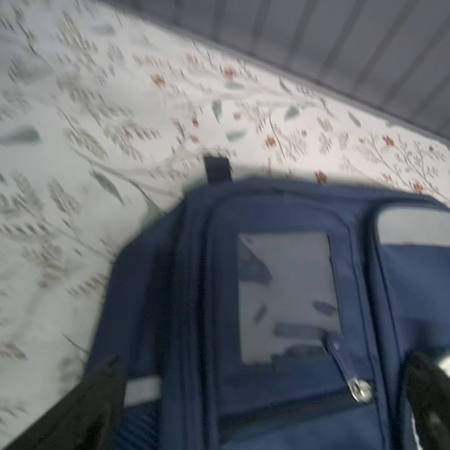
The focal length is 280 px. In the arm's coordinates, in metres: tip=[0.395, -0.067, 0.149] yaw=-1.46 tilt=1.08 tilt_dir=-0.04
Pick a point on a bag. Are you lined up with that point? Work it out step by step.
Bag: pixel (278, 296)
Going straight down, the gripper lands at: (217, 389)
Offset right in the image ≈ 0.037 m
Offset up in the image ≈ 0.052 m
Image right, in the arm's axes = (cos(yaw), sin(yaw)) = (cos(-1.46), sin(-1.46)) = (0.111, -0.994)
Image up, in the arm's axes = (-sin(yaw), cos(yaw)) = (0.994, 0.111)
Move = offset right × image right + offset up × image up = 0.037 × (0.111, -0.994) + 0.052 × (0.994, 0.111) = (0.056, -0.031) m
Target = tip + move = (0.395, -0.067) + (0.056, -0.031) = (0.451, -0.098) m
Length of the move = √(0.056² + (-0.031)²) = 0.064 m
Lined up (within 0.02 m)? 0.064 ≥ 0.02, so no
